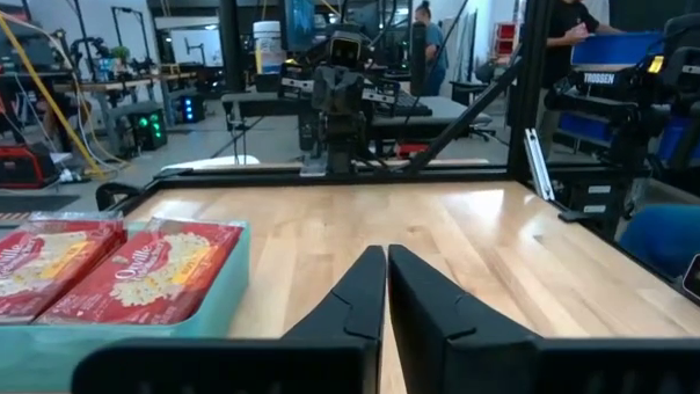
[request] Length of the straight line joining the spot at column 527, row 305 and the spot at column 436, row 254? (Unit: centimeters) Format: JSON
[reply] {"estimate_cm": 13.2}
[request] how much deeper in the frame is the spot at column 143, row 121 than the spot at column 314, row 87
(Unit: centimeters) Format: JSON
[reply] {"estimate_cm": 402.6}
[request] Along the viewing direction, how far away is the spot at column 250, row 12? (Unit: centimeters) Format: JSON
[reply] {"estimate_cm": 123.6}
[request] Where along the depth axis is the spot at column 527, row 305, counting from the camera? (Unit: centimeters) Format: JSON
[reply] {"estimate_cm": 38.0}
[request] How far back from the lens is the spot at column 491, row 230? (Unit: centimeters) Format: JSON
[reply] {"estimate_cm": 55.1}
